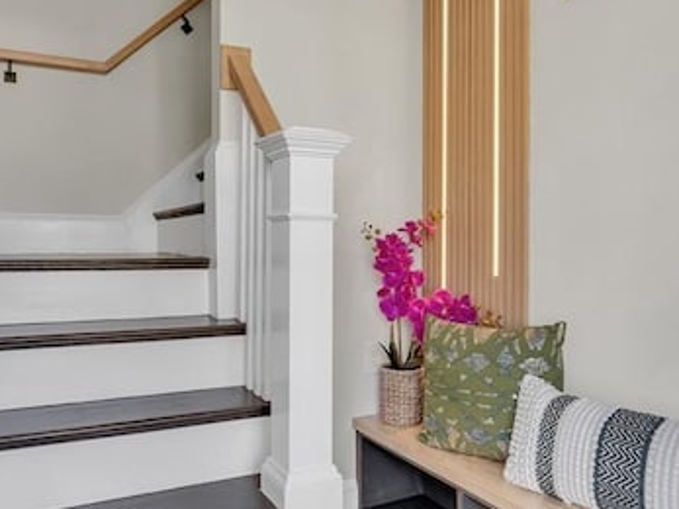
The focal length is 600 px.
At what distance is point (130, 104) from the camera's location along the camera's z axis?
128 inches

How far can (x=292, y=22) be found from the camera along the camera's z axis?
2.32m

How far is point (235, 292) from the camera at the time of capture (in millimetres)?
2009

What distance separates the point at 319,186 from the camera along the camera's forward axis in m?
1.55

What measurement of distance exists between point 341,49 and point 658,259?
1432 millimetres

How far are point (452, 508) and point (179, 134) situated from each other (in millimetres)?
2254

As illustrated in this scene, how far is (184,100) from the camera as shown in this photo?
3.19 meters

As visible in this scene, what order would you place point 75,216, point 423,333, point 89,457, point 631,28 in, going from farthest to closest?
1. point 75,216
2. point 423,333
3. point 631,28
4. point 89,457

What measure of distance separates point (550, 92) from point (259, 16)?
1.10 metres

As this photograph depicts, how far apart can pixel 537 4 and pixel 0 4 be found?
2.63 metres

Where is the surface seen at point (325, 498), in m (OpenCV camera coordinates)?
(-0.04, 0.62, 1.55)

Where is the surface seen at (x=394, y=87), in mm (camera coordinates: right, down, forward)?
(233, -720, 2575)

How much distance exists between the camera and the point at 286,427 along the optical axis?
1551mm

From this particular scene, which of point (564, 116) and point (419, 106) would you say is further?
point (419, 106)

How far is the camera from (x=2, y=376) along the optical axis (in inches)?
61.8

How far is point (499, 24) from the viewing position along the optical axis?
2.22 metres

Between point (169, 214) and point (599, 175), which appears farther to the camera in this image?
point (169, 214)

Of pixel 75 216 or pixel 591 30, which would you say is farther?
pixel 75 216

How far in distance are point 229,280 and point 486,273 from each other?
3.16 ft

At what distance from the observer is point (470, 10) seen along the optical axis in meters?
2.33

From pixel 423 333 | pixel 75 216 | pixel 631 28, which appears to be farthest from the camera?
pixel 75 216

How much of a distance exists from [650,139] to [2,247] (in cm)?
282

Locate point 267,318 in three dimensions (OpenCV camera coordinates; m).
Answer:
(-0.21, 0.18, 1.71)
